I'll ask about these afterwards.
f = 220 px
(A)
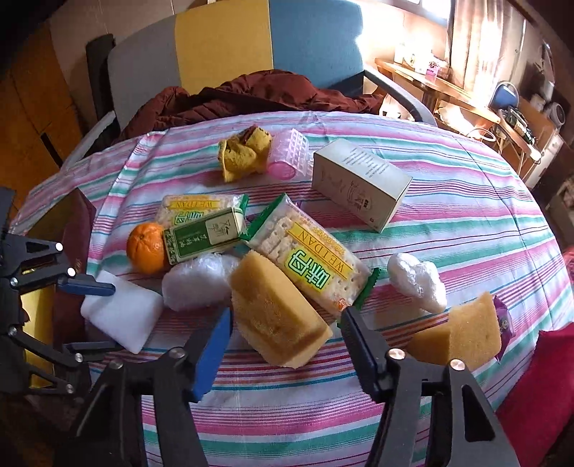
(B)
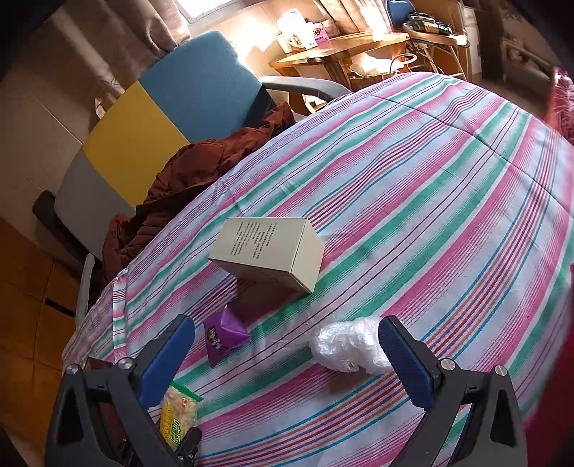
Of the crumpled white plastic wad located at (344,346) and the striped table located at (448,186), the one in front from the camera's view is the crumpled white plastic wad.
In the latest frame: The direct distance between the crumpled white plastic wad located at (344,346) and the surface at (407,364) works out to 5.9 cm.
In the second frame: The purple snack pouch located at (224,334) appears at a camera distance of 18.6 cm.
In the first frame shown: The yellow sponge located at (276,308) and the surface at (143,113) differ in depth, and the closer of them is the yellow sponge located at (276,308).
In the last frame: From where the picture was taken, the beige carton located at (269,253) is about 18.2 cm away.
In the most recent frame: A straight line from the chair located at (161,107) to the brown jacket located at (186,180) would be 48.7 cm long.
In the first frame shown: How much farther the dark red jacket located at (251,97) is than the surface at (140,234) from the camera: 23.1 cm.
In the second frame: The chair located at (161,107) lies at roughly 61.7 cm from the camera.
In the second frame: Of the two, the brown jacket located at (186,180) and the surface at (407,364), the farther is the brown jacket located at (186,180).
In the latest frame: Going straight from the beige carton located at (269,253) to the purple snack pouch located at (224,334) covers 8.5 cm.
